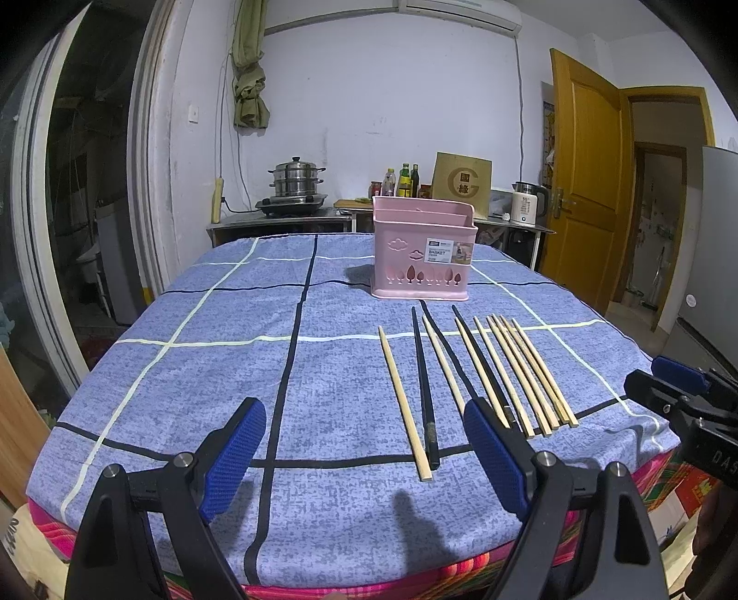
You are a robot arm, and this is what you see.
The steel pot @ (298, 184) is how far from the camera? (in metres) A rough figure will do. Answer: 1.32 m
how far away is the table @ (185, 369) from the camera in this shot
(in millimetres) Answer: 242 mm
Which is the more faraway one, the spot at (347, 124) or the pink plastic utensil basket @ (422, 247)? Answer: the spot at (347, 124)
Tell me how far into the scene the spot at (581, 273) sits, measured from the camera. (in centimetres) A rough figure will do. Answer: 147 cm
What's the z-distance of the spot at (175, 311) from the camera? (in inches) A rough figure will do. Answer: 14 in
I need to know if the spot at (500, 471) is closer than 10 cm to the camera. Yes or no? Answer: yes
